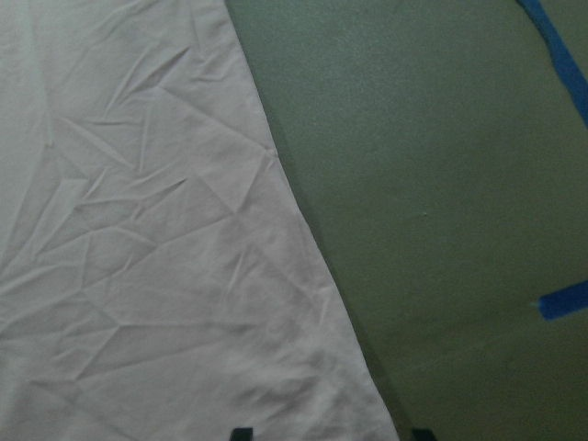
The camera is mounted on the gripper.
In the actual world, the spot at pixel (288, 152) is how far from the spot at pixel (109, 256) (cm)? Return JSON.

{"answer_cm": 10.4}

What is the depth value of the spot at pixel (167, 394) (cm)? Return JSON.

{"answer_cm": 19.4}

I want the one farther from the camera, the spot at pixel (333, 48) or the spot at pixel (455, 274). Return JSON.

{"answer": "spot at pixel (333, 48)"}

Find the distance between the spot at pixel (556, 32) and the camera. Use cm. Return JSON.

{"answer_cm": 20.4}

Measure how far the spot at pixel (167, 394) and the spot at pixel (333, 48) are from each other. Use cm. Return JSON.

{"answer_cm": 18.8}

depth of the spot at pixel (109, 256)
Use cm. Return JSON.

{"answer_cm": 21.3}

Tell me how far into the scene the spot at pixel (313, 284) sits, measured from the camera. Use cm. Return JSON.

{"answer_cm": 19.5}

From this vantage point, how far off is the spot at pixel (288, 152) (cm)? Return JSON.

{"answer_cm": 21.1}

